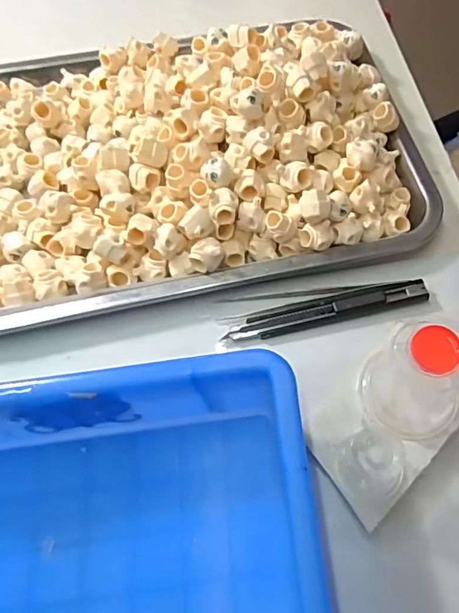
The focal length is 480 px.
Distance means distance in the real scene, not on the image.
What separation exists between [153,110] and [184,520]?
0.28m

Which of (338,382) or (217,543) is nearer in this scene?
(217,543)

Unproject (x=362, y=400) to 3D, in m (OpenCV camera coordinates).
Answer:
(0.082, 0.057, 0.274)

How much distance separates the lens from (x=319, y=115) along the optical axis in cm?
33.7

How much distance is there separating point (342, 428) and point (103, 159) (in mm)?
246

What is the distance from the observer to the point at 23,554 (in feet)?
0.87

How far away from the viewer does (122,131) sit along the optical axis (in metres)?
0.40

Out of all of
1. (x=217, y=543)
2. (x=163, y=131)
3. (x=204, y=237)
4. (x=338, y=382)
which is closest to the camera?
(x=217, y=543)

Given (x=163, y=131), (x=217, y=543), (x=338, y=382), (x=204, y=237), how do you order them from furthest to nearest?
(x=163, y=131)
(x=204, y=237)
(x=338, y=382)
(x=217, y=543)

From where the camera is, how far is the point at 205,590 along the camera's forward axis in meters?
0.24

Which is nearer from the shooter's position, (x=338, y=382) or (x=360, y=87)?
(x=338, y=382)

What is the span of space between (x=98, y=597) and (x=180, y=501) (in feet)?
0.20

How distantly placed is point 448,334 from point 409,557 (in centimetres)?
12.3

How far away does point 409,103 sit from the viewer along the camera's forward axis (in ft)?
1.35

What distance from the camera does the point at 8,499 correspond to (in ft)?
0.93

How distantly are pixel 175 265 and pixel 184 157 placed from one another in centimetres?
7.2

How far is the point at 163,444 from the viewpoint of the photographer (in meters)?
0.29

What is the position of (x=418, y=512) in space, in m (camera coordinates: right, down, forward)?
(0.107, 0.116, 0.246)

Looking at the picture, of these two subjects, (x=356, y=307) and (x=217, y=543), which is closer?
(x=217, y=543)

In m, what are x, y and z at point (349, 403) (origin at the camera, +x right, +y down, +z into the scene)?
(0.074, 0.059, 0.275)

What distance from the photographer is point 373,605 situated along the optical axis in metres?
0.23

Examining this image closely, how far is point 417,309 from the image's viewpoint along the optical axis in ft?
1.01

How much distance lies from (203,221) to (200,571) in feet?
0.67
